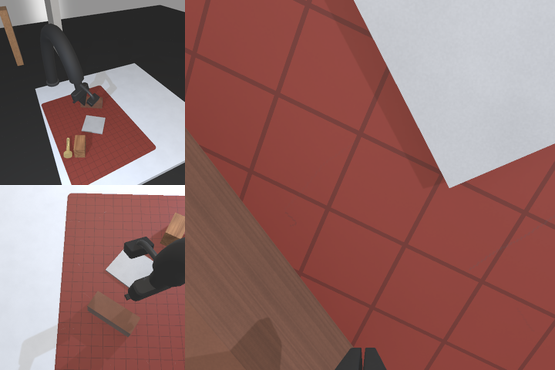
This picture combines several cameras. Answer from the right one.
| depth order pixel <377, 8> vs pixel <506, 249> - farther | pixel <506, 249> |
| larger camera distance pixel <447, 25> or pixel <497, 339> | pixel <497, 339> |
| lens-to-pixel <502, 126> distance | 0.137 metres |
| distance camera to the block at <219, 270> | 0.145 metres |
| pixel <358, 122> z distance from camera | 0.152 metres |
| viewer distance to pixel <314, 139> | 0.157 metres |
